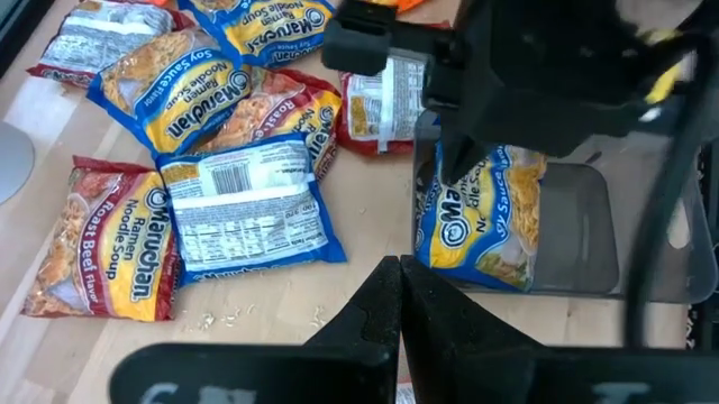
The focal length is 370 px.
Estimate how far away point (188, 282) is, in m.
0.318
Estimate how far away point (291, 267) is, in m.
0.328
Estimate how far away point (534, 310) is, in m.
0.310
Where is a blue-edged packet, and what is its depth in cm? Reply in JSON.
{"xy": [267, 31], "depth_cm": 35.0}
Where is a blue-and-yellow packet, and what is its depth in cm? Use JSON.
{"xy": [171, 90], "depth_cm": 33.5}
